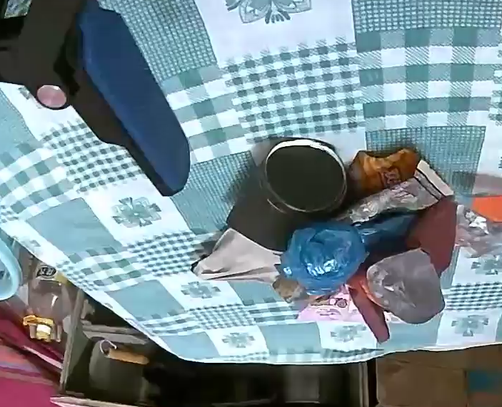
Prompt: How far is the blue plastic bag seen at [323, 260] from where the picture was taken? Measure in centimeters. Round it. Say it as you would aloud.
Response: twenty-four centimetres

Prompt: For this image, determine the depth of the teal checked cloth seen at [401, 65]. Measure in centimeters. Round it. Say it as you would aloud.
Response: twenty-four centimetres

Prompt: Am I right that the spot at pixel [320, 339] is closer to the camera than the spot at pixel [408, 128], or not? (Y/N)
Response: N

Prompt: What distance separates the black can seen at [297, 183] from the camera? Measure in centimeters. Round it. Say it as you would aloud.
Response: twenty-eight centimetres

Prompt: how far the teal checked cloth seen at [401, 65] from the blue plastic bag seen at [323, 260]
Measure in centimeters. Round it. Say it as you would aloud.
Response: twelve centimetres

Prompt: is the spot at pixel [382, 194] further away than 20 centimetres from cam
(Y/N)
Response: Y

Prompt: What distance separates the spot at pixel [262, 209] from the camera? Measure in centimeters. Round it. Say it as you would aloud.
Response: twenty-nine centimetres

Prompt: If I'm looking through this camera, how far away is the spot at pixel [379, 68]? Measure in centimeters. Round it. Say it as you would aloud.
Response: twenty-four centimetres

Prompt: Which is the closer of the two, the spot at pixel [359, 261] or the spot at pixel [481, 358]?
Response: the spot at pixel [359, 261]

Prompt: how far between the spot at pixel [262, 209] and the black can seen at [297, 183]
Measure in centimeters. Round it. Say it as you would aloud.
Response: three centimetres

